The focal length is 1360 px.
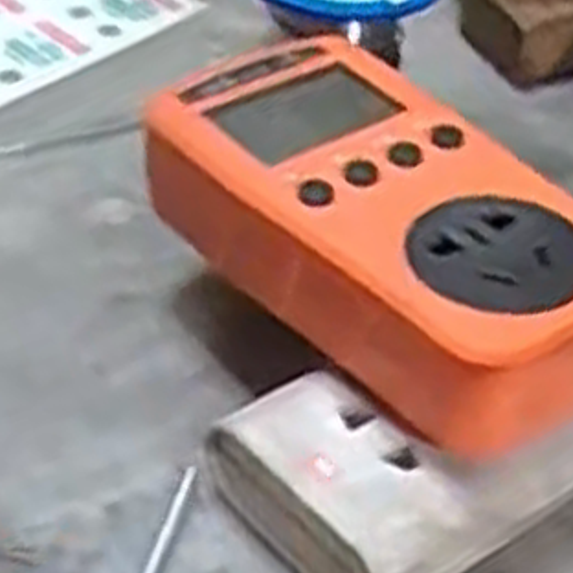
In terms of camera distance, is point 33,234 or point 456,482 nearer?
point 456,482

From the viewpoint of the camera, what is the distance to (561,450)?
1.007 feet

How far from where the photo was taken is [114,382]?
35.7 cm

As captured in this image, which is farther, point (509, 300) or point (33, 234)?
point (33, 234)

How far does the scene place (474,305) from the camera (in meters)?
0.292

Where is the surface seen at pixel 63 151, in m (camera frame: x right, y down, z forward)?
(-0.068, -0.041, 0.426)

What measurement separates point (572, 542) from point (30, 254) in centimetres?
17.1

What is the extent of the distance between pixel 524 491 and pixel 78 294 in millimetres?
140

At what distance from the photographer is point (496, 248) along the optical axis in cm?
30.5

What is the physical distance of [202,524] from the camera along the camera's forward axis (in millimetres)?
319

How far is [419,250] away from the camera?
0.304 meters

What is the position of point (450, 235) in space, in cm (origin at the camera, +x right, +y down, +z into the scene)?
(3.7, -1.1, 30.8)

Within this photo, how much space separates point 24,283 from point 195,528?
98mm

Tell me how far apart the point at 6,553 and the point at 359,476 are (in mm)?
83

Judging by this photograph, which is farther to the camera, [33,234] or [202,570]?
[33,234]

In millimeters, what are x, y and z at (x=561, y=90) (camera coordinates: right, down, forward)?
(95, -68, 473)

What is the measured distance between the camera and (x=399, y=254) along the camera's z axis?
0.304 metres

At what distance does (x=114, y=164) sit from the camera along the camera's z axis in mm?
420

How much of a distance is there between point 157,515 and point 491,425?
8.4cm

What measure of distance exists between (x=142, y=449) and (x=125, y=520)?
0.023 meters

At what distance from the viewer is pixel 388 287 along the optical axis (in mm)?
298
